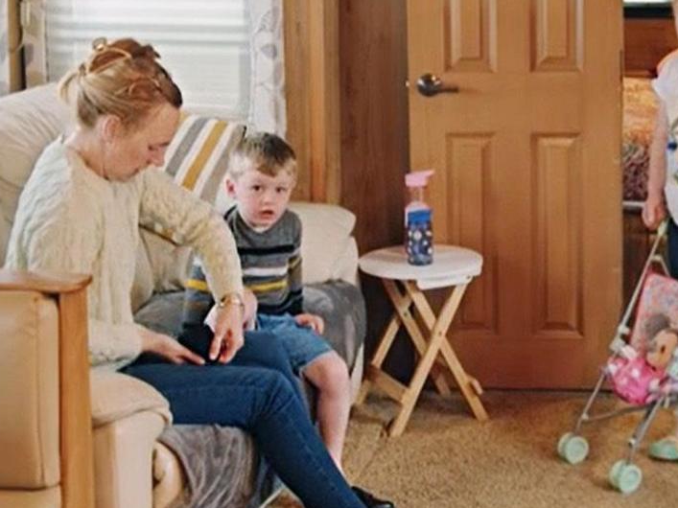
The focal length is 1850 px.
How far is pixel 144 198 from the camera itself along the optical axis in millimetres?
3970

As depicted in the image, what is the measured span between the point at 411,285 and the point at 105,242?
1.48 metres

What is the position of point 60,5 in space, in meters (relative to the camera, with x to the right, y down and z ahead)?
(-0.79, -0.71, 5.36)

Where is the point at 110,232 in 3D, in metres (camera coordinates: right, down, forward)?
(-0.46, -0.04, 3.77)

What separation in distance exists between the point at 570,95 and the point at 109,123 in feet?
6.19

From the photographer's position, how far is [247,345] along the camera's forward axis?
13.4 feet

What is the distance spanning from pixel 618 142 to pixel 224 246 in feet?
5.26

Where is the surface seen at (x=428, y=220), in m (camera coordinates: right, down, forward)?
(0.24, -0.09, 5.05)

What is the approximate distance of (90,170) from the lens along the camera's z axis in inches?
148

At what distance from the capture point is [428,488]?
4619mm

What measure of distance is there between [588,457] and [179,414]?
4.63 feet

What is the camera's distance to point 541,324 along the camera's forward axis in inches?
212

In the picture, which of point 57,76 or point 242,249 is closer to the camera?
point 242,249

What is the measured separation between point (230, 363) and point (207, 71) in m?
1.56

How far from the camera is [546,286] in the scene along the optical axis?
5.37 m

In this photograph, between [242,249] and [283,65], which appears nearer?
[242,249]

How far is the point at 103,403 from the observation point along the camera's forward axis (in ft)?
11.4

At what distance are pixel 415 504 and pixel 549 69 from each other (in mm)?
1418

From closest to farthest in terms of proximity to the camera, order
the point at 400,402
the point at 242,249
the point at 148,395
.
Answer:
the point at 148,395 < the point at 242,249 < the point at 400,402

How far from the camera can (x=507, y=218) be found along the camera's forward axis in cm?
535

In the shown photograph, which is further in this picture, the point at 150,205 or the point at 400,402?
the point at 400,402

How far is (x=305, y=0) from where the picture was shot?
5229mm

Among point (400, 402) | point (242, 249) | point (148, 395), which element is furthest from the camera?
point (400, 402)
